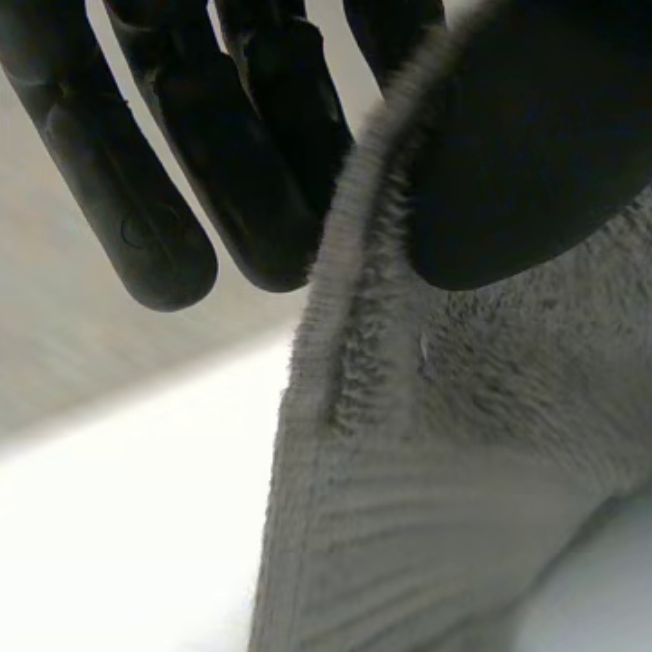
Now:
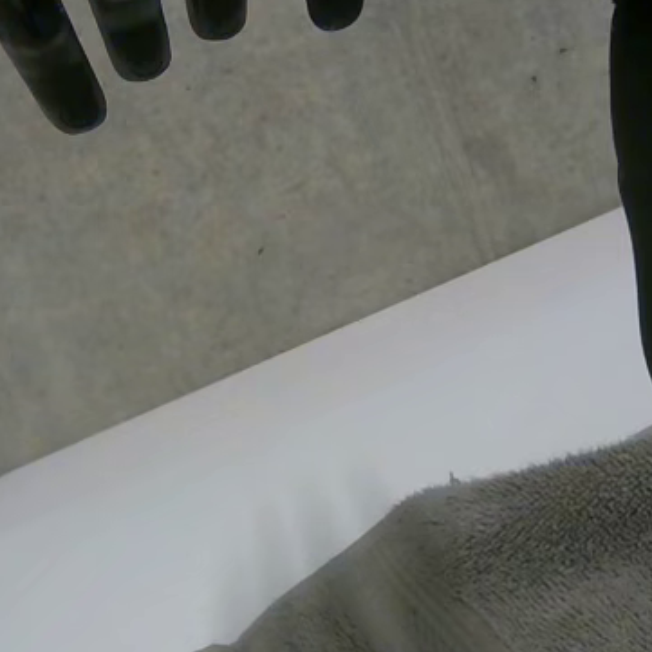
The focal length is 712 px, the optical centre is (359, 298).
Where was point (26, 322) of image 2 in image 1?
out of view
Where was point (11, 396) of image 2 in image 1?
out of view
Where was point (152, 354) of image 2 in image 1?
[46, 374]
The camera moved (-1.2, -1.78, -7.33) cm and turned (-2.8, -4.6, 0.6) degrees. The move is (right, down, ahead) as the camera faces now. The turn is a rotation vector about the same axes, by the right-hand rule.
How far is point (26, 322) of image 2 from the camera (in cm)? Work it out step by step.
In image 1: out of view, so can't triangulate
Estimated depth ≈ 64.4 cm
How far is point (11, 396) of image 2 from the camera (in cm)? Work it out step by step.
In image 1: out of view, so can't triangulate
Estimated depth ≈ 65.5 cm
